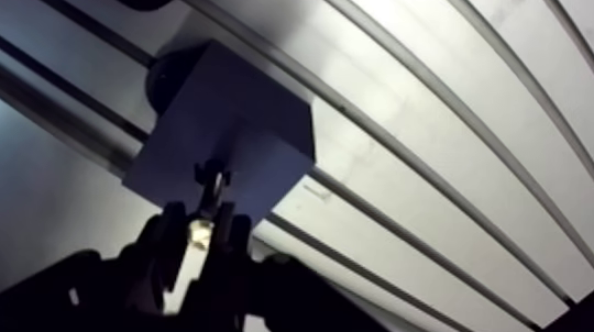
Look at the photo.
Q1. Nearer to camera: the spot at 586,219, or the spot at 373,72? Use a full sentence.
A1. Between the spot at 586,219 and the spot at 373,72, the one closer to the camera is the spot at 373,72.

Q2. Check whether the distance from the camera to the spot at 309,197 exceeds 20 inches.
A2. nope

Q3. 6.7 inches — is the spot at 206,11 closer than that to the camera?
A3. nope

